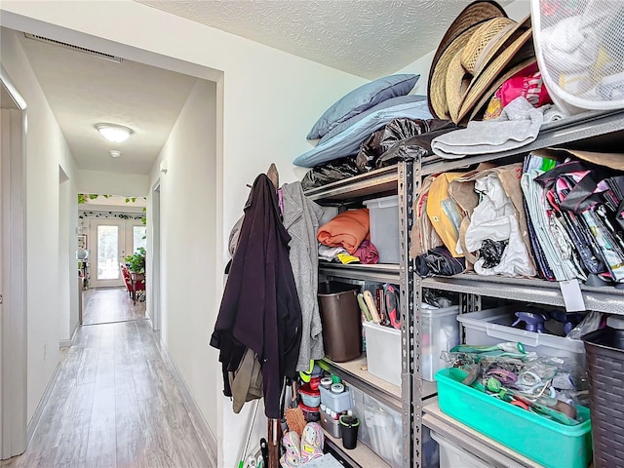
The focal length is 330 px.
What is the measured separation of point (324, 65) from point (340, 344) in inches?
63.0

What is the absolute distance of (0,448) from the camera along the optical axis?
6.81 ft

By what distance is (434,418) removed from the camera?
1.07m

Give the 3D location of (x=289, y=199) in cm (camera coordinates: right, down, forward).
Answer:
(-11, -16, 156)

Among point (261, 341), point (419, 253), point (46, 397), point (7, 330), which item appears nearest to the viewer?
point (419, 253)

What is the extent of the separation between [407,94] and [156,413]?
2923 millimetres

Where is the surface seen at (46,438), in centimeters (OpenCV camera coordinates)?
(-187, 143, 234)

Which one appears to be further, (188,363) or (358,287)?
(188,363)

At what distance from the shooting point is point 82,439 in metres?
2.33

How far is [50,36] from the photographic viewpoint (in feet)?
4.69

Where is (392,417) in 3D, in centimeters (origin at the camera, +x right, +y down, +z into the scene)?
(33, 75, 135)

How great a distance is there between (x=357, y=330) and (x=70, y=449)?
2.16 meters

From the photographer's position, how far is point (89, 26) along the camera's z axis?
1.40 m

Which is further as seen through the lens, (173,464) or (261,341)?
(173,464)

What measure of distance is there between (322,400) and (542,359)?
106 centimetres

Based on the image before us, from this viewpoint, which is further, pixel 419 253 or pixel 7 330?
pixel 7 330

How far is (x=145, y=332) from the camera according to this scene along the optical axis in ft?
16.6

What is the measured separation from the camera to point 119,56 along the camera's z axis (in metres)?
1.57

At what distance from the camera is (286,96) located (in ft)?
6.22

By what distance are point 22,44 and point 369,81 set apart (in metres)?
2.14

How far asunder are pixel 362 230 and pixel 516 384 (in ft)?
2.71

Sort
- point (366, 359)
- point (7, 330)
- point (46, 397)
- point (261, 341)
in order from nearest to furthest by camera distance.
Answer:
point (261, 341) < point (366, 359) < point (7, 330) < point (46, 397)

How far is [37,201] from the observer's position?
8.74ft
